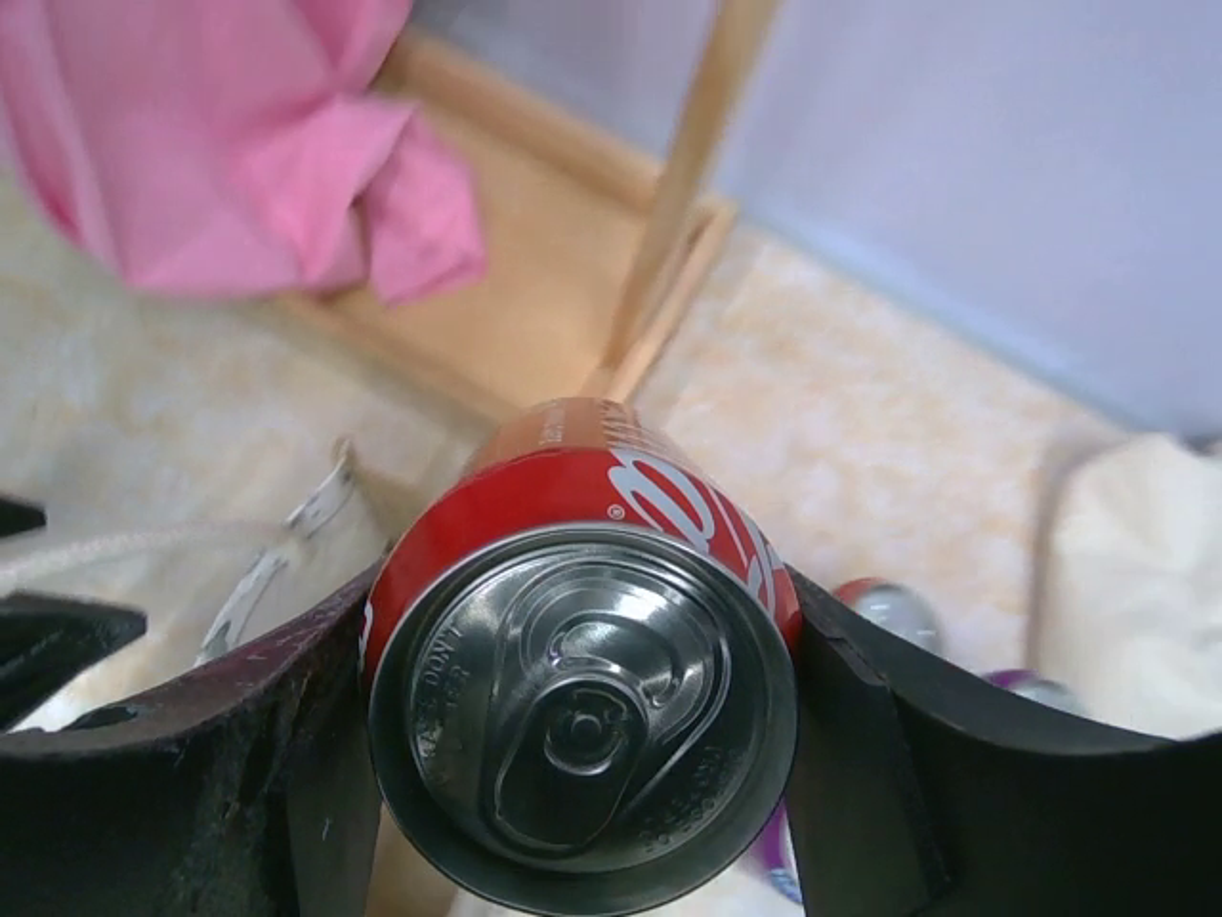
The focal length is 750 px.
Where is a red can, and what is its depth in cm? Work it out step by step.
Position in the image: (583, 619)
Edges: (431, 858), (735, 507)
Apparent span = sqrt((735 - 431)^2 + (858 - 507)^2) = 464 px
Physical span ≈ 6.3 cm
Distance = focal length * physical span / apparent span = 750 * 6.3 / 464 = 10.2 cm
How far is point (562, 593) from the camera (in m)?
0.095
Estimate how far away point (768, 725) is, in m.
0.100
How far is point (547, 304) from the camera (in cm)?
53.0
